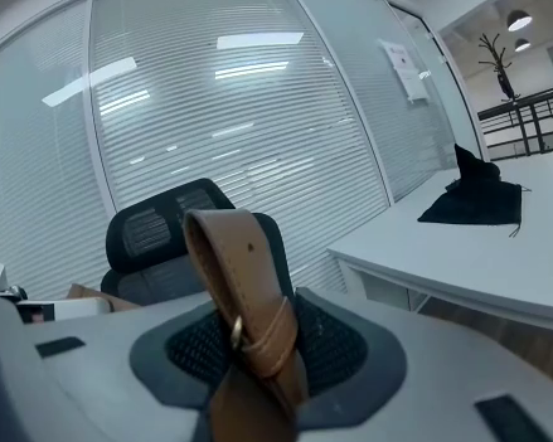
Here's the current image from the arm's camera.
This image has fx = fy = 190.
distance from camera to the point at x=399, y=45	91.0 centimeters
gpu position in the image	can't see any gpu
buckled brown strap position in the image	x=247, y=314
